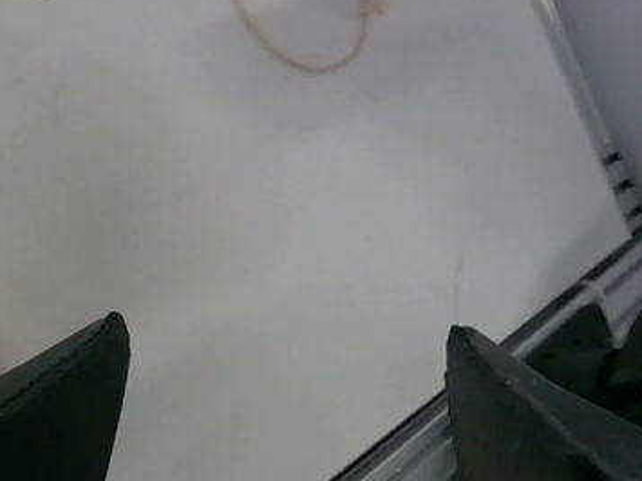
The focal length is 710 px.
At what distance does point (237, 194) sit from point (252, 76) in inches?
3.21

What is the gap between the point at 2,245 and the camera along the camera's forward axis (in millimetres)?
352

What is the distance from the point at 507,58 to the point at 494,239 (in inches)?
6.68

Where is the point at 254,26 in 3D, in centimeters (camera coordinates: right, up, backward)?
(-4.4, 14.1, -46.9)

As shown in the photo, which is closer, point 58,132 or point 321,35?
point 58,132

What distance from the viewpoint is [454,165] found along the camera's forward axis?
0.56 meters

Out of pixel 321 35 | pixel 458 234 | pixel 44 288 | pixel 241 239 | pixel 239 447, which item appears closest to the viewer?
pixel 44 288

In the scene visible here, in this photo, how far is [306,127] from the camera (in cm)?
47.8

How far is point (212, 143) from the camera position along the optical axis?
43.3cm

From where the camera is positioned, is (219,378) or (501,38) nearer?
(219,378)

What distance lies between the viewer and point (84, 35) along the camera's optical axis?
0.40m

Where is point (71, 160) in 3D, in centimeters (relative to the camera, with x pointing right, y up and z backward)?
(-13.5, 4.3, -38.1)

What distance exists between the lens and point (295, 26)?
490 millimetres

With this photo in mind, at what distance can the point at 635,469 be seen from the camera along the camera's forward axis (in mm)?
76

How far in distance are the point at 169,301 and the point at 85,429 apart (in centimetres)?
27.5

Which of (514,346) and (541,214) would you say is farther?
(541,214)

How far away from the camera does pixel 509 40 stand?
24.75 inches

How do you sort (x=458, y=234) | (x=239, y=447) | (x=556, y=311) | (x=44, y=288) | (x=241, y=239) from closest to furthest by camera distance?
(x=44, y=288), (x=239, y=447), (x=241, y=239), (x=458, y=234), (x=556, y=311)

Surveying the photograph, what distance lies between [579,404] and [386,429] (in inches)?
14.93

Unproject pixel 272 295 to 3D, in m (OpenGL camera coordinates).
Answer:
(-0.030, -0.034, -0.436)

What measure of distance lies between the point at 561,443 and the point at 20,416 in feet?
0.24

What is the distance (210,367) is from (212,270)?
5.7cm

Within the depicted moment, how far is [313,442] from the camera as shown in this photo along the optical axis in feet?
1.42
